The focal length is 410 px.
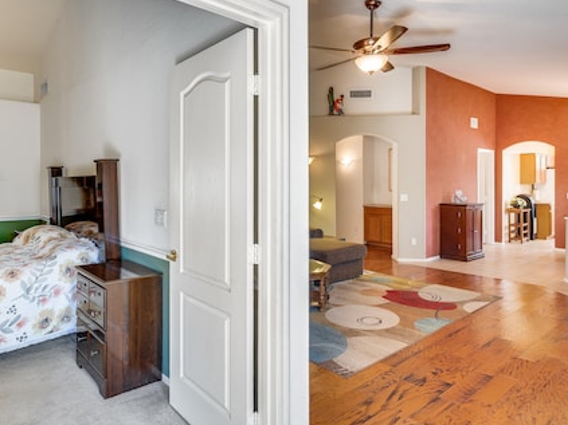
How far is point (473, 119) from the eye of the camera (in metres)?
8.12

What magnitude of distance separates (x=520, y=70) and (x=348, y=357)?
5.30m

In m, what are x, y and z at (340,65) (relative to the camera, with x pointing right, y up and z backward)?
(0.94, 2.53, -6.98)

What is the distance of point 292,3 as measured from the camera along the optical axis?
1.71m

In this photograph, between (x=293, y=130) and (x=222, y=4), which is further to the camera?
(x=293, y=130)

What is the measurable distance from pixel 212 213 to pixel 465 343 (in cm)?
265

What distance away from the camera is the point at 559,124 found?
8.30m

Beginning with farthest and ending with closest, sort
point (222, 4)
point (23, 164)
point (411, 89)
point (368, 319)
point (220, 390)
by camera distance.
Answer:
point (411, 89)
point (23, 164)
point (368, 319)
point (220, 390)
point (222, 4)

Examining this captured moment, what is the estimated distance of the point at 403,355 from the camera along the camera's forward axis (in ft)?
11.1

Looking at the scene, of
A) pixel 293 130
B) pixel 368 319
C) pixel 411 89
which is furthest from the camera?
pixel 411 89

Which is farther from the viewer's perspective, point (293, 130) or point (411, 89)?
point (411, 89)

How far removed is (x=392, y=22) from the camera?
454cm

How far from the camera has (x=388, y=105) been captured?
7030mm

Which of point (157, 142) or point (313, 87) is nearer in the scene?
point (157, 142)

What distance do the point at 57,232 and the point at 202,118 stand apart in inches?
93.0

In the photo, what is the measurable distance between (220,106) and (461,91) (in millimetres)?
6877

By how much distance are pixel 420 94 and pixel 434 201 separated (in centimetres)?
180

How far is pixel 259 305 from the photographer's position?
5.94 feet

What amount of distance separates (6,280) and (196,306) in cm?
166

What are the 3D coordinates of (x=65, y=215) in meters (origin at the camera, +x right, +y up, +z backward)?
(-2.36, -0.03, -4.17)

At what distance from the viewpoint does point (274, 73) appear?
169cm

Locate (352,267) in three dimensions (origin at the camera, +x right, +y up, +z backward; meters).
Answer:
(0.89, -0.72, -5.67)

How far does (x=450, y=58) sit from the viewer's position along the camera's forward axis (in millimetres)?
6011
